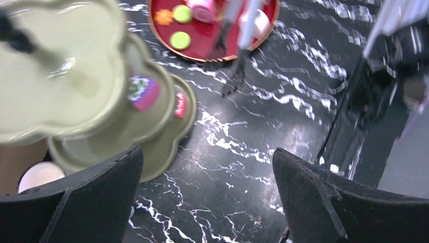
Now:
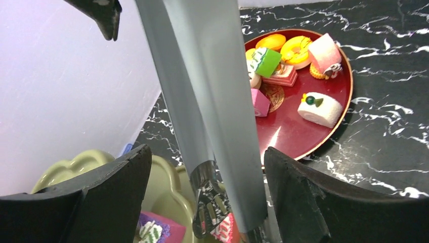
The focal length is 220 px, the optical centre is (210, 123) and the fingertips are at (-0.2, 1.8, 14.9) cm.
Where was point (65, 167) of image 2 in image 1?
[40, 2]
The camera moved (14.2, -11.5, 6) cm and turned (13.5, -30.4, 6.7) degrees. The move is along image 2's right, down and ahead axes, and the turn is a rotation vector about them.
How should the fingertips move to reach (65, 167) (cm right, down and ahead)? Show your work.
Match in image 1: (40, 2)
Lens distortion: small
Without the rotation = (40, 2) rotated by (-13.5, 30.4, -6.7) degrees = (181, 89)
Shift in x = 181 - 65 = 116 px
Pixels from centre = 181 - 210 = -29 px
Depth = (focal length * move right - pixels from centre * move ahead) / shift = (220 * 14.2 - (-29) * 6) / 116 = (3124 - (-174)) / 116 = 3298 / 116 = 28.4 cm
Right of the camera ≈ -19.0 cm
Down from the camera ≈ 5.8 cm
From the fingertips = (right, down, depth) - fingertips = (-19.0, 5.8, 28.4) - (-0.2, 1.8, 14.9) = (-18.8, 4.0, 13.5) cm
Between the fingers? no
